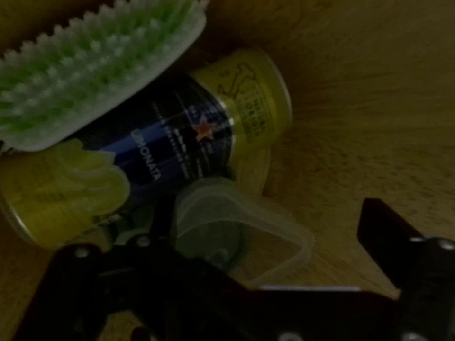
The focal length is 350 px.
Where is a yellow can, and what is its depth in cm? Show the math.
Location: (166, 141)
Edges: (11, 223), (287, 93)
Span in pixels = √((287 − 11)² + (223 − 93)²) = 305 px
Actual span ≈ 14.4 cm
Depth = focal length × actual span ÷ span in pixels = 350 × 14.4 ÷ 305 = 16.5 cm
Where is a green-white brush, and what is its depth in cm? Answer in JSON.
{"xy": [45, 89], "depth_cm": 13.6}
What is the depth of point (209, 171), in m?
0.179
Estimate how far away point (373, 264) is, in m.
0.197
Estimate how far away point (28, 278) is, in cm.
19.4
